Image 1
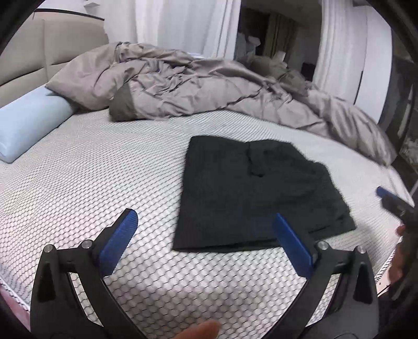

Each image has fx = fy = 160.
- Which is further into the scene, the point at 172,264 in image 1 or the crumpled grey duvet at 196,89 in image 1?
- the crumpled grey duvet at 196,89 in image 1
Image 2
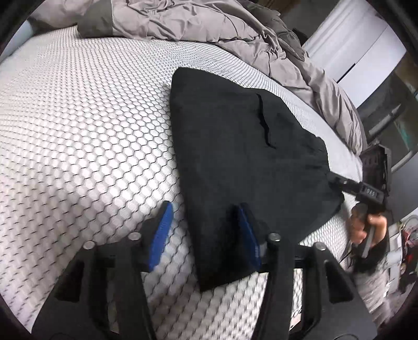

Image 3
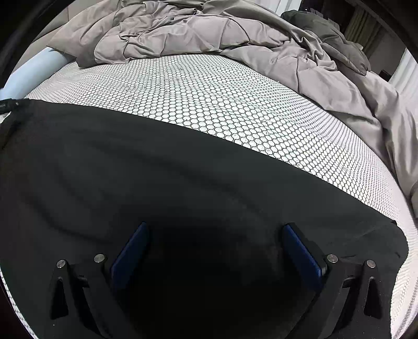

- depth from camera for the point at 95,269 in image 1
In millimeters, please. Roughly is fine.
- 49 mm
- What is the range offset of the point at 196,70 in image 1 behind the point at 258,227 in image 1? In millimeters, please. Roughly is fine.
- 570 mm
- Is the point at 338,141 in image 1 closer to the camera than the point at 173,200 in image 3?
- no
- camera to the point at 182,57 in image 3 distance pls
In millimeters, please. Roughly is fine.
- 348 mm
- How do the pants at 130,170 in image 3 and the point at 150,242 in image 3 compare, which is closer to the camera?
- the point at 150,242 in image 3
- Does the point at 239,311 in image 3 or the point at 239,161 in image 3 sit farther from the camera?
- the point at 239,161 in image 3
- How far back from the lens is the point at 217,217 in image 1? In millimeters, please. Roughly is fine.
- 238 mm
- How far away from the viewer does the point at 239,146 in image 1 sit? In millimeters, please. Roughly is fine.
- 390 mm
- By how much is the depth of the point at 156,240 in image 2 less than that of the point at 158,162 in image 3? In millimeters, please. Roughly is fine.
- 78 mm
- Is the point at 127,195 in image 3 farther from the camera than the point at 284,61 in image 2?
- no
